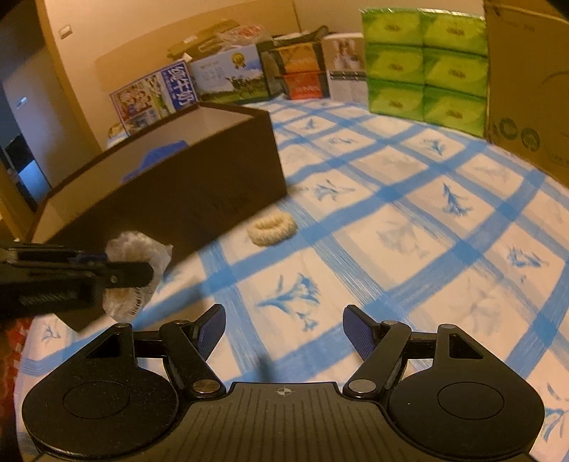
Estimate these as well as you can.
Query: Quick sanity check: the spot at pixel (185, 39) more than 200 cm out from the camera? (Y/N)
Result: N
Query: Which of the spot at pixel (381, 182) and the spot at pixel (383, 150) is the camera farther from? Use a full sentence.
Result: Comparing how far the spot at pixel (381, 182) and the spot at pixel (383, 150) are from the camera, the farther is the spot at pixel (383, 150).
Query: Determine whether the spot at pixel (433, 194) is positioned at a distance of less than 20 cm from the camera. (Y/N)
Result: N
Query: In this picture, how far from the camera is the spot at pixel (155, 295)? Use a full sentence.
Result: Judging by eye, the spot at pixel (155, 295) is 27.0 cm from the camera.
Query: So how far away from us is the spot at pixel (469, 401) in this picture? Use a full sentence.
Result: Relative to the camera, the spot at pixel (469, 401) sits at a depth of 4.3 cm.
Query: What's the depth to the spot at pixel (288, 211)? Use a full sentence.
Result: The estimated depth of the spot at pixel (288, 211) from the camera is 32.3 cm.
